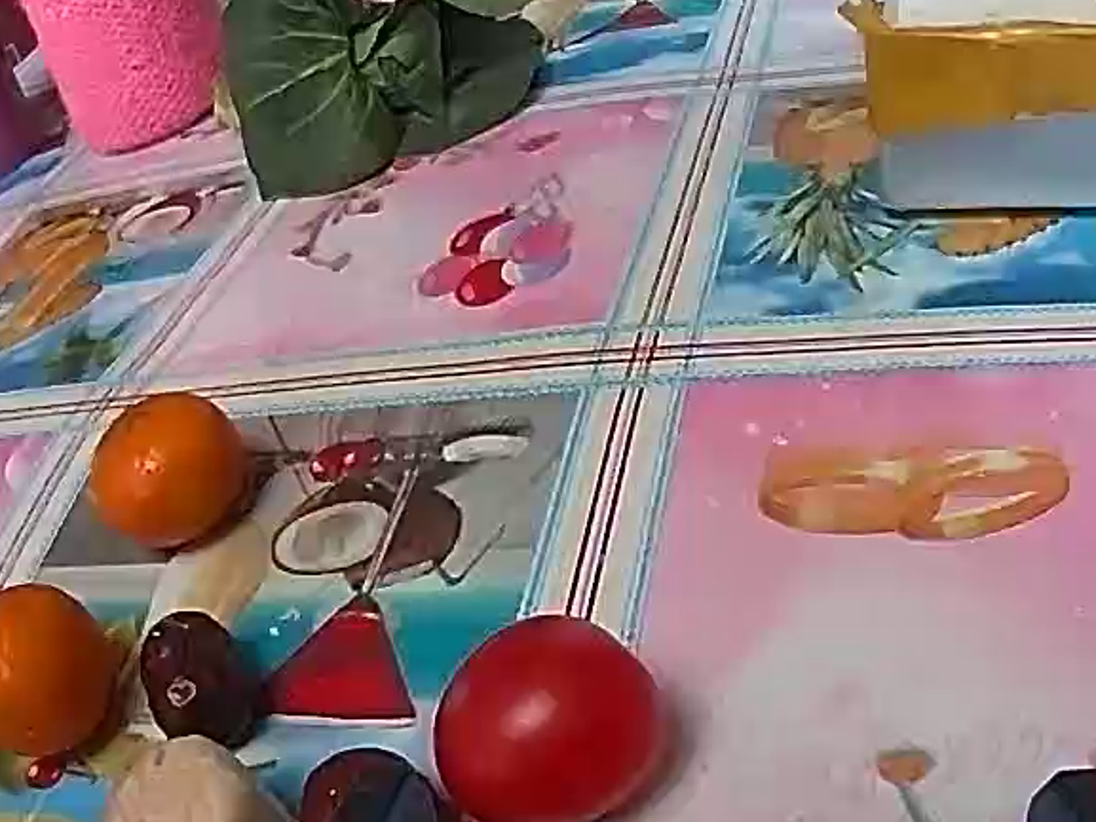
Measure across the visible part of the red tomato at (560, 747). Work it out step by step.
True size: about 3.0 cm
Edge pixels: (482, 642), (613, 819)
Size in pixels = sqrt((613 - 482)^2 + (819 - 642)^2) = 220 px
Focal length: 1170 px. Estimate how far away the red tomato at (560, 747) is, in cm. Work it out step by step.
Depth = focal length * true size / size in pixels = 1170 * 3.0 / 220 = 16.0 cm
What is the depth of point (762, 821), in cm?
16.0
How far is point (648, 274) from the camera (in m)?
0.27
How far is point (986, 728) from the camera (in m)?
0.17
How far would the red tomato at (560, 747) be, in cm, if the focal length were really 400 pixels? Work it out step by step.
Depth = focal length * true size / size in pixels = 400 * 3.0 / 220 = 5.5 cm
